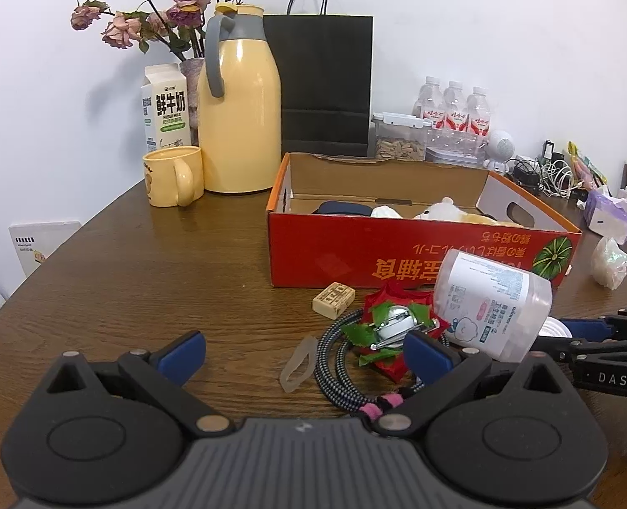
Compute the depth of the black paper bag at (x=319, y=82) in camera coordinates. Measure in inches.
20.6 in
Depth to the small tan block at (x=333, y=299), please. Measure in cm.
23.8 cm
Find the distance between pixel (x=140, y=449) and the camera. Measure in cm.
4.5 cm
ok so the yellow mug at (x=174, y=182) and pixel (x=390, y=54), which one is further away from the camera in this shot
pixel (x=390, y=54)
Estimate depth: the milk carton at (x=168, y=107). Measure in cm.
47.2 cm
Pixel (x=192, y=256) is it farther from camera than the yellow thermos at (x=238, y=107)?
nope
